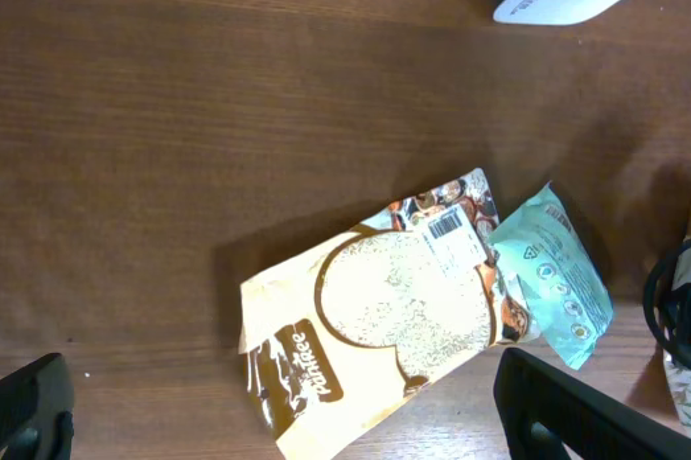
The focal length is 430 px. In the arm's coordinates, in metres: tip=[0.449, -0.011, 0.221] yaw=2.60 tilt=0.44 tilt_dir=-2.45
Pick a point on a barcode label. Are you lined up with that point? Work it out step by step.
Barcode label: pixel (441, 226)
Going straight down, the gripper lands at: (238, 256)
Offset right in the picture ≈ 0.156 m
Offset up in the picture ≈ 0.022 m
Picture right, in the arm's axes = (cos(yaw), sin(yaw)) = (cos(2.60), sin(2.60)) = (-0.857, 0.516)
Picture up, in the arm's axes = (-sin(yaw), cos(yaw)) = (-0.516, -0.857)
Move = offset right × picture right + offset up × picture up = 0.156 × (-0.857, 0.516) + 0.022 × (-0.516, -0.857) = (-0.145, 0.062) m
New position = tip + move = (0.449, -0.011) + (-0.145, 0.062) = (0.304, 0.051) m
Distance to move = √((-0.145)² + 0.062²) = 0.158 m
Lined up (within 0.02 m)? 0.158 ≥ 0.02, so no
